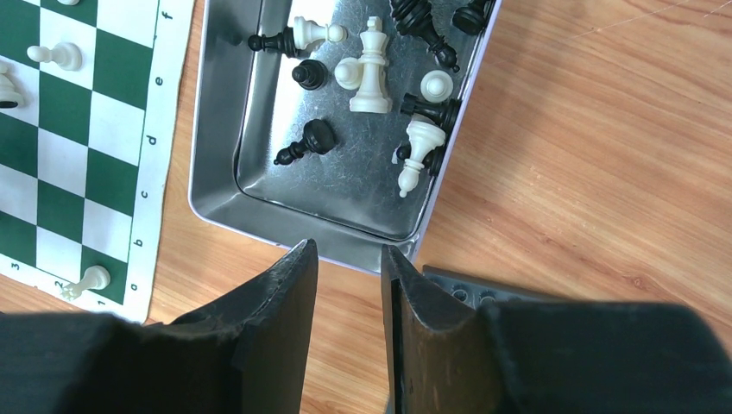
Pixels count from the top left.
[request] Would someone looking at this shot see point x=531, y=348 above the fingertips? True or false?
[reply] False
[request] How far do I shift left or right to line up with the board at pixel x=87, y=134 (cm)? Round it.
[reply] Left by 17 cm
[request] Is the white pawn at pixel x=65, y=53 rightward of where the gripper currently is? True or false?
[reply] False
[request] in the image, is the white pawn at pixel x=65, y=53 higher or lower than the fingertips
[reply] Higher
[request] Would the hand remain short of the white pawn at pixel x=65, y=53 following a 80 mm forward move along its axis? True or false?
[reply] True
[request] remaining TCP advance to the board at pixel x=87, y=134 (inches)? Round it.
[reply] Approximately 4 in
